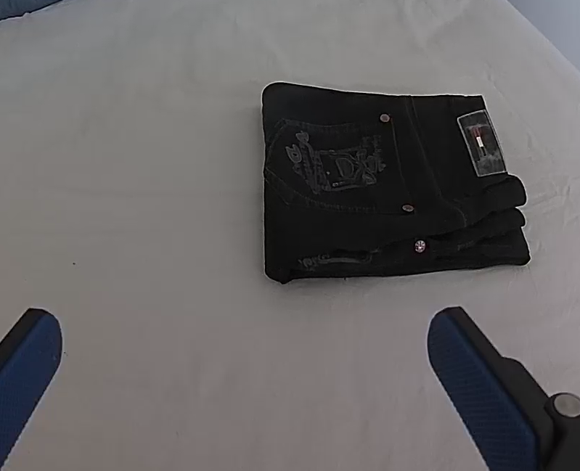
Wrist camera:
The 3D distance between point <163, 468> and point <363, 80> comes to 51.6 cm.
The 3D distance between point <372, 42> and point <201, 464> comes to 63.1 cm.
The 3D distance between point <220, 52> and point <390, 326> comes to 48.4 cm.
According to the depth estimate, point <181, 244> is 40.0 cm from the camera.
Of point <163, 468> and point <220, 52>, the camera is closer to point <163, 468>.
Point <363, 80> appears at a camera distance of 57.6 cm.
